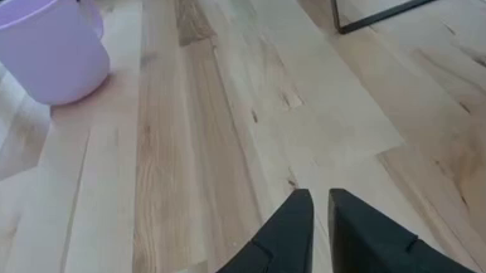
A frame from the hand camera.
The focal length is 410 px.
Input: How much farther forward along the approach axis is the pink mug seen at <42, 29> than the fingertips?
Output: 25.5 cm.
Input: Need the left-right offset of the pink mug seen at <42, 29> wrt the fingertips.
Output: Left: 21.2 cm.
